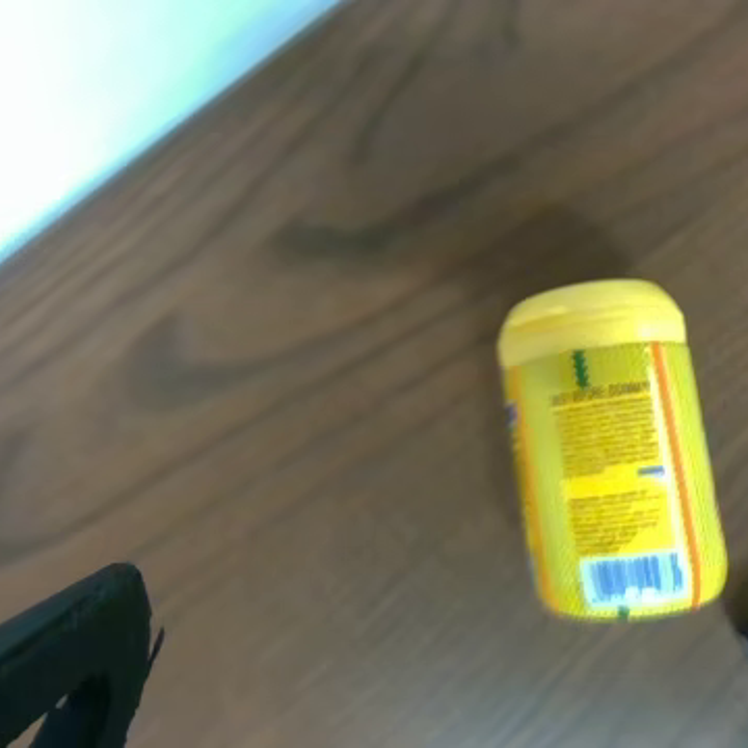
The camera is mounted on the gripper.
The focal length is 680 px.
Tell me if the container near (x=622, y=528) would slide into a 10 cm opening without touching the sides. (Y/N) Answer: Y.
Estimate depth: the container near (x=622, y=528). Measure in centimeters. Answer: It's 18.0 cm away.
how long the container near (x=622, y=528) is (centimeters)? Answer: Estimated 9.2 cm.
